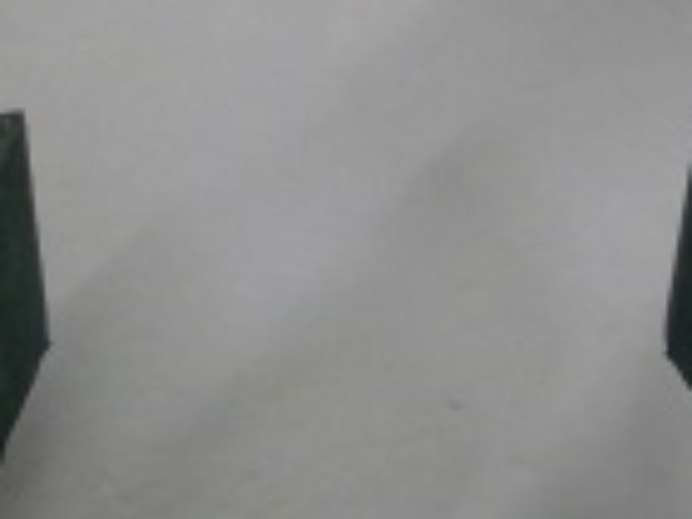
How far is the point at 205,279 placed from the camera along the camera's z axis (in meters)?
0.125

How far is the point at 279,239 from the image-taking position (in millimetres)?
129

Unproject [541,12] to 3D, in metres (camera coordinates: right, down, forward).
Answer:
(0.027, -0.035, 0.153)

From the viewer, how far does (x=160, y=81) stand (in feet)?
0.445

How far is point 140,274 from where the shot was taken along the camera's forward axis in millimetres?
123

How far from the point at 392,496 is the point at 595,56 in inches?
2.76

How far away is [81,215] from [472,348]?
0.159 feet

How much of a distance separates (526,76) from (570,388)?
45mm

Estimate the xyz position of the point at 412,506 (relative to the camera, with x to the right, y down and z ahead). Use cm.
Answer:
(0.7, 2.7, 11.7)

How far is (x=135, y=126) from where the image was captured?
132 millimetres

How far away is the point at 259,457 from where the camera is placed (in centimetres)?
11.6

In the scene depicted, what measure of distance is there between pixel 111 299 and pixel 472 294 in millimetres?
43

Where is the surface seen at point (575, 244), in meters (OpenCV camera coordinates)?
(0.029, -0.002, 0.136)

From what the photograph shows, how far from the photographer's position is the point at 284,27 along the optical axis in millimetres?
143

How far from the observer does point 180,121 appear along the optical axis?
0.134 m

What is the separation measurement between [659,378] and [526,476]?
0.022 meters

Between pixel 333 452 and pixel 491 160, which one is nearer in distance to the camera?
pixel 333 452

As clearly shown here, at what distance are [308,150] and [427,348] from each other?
0.029 meters

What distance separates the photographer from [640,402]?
0.420 ft
